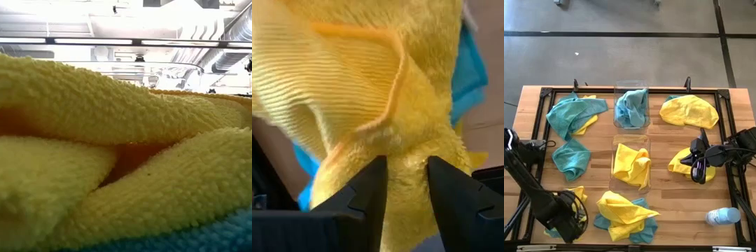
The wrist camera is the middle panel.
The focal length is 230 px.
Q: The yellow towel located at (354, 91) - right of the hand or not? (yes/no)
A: no
